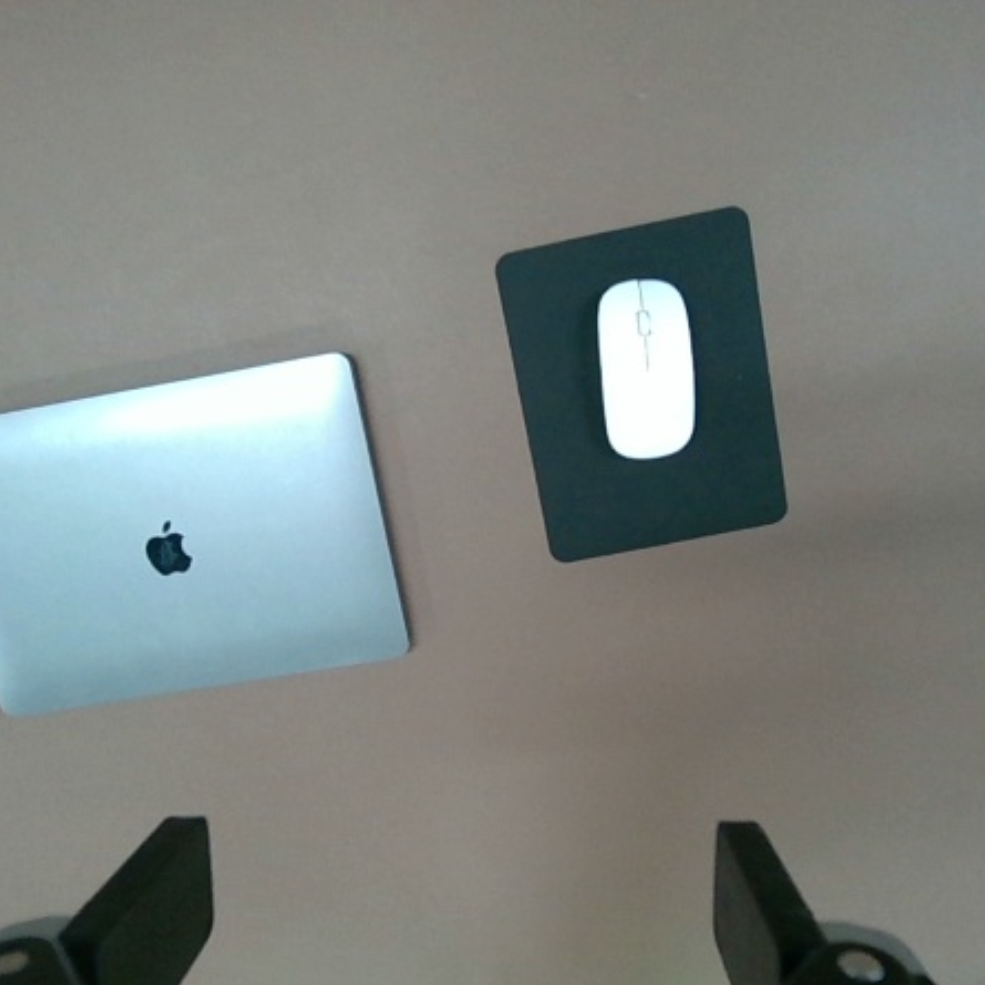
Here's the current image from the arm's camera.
> In this picture, how far from the camera is the mouse (millimetres)?
532
> In the gripper's frame, what is the left/right and up/down move toward the mouse (millimetres)? Count right and down as positive.
[+90, -159]
